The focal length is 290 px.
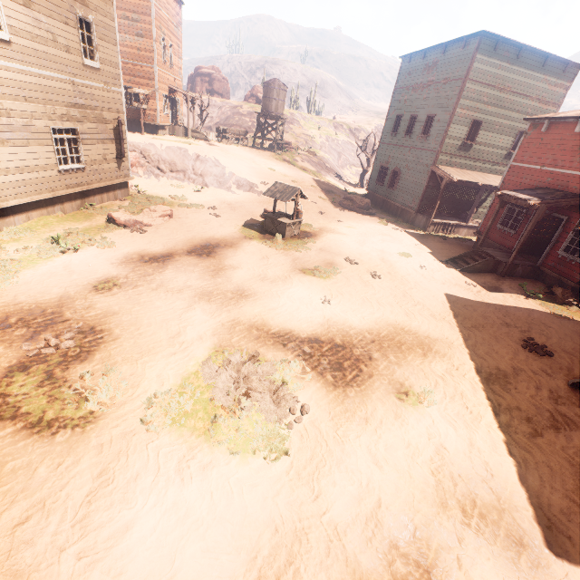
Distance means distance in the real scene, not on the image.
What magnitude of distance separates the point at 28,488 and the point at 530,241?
19.8m

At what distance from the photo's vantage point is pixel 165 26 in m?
24.3

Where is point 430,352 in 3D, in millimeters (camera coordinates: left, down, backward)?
(-3772, 1672, -7812)

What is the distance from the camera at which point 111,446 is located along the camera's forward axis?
175 inches

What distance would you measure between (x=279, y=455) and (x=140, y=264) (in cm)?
780

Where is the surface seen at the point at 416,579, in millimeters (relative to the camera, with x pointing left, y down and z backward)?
(-1581, 3621, -3627)

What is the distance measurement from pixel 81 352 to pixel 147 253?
523cm

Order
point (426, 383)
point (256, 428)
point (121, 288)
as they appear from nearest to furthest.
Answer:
point (256, 428)
point (426, 383)
point (121, 288)

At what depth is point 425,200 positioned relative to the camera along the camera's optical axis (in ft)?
68.0

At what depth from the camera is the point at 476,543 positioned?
407 cm

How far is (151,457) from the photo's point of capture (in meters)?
4.39

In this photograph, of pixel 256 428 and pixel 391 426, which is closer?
pixel 256 428

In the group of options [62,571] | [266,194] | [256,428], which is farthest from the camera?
[266,194]

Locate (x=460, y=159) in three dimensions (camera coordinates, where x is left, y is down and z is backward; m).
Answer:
(-11.66, -8.88, -19.80)

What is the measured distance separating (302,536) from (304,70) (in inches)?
3494

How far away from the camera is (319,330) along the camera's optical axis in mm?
7844

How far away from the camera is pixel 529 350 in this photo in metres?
8.61

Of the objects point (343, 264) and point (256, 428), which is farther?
point (343, 264)

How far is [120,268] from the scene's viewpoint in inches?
361

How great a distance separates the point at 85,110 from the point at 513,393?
59.0ft

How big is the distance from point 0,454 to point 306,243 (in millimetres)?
11729

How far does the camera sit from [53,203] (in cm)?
1174

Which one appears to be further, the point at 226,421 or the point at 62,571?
the point at 226,421
